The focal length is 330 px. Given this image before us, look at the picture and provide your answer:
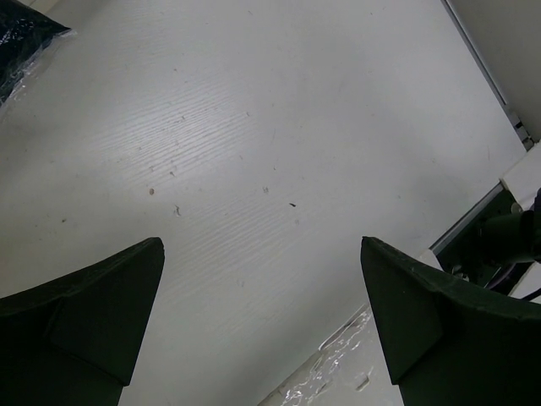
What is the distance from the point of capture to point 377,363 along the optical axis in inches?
13.28

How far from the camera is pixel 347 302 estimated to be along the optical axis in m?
0.342

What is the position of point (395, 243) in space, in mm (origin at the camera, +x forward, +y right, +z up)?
(386, 143, -41)

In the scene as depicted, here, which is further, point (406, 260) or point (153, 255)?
point (153, 255)

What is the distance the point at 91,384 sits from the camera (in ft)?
0.303

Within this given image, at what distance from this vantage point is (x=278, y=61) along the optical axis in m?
0.377

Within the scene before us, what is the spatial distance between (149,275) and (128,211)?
161 mm

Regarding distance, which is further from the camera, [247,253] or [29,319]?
[247,253]

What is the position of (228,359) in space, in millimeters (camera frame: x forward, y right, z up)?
(282, -38, -129)

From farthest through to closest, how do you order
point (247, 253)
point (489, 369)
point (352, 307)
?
1. point (352, 307)
2. point (247, 253)
3. point (489, 369)

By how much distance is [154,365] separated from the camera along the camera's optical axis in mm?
258

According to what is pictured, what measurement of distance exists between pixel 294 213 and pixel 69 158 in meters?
0.207

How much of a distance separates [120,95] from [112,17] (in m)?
0.080

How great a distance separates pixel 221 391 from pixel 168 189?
0.581 ft

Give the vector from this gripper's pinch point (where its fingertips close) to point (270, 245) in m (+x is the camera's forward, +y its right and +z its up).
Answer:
(0.172, 0.003, -0.021)

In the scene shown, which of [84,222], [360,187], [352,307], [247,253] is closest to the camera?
[84,222]

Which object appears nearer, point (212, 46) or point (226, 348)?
point (226, 348)

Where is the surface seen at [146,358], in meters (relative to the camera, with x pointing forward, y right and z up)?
(0.257, -0.099, -0.118)

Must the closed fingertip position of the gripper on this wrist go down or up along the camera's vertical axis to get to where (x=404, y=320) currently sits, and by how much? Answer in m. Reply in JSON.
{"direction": "down", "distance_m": 0.019}

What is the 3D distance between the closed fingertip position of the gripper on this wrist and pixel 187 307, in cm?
16.0

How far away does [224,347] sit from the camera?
283 mm

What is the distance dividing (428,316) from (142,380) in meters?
0.242

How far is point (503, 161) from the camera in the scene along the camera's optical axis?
0.515 meters

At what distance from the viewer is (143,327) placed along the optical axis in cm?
12.9

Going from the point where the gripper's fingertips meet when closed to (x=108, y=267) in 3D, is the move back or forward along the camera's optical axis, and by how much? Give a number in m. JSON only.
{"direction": "back", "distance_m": 0.044}

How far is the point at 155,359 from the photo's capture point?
260mm

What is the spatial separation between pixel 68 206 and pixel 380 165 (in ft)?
1.091
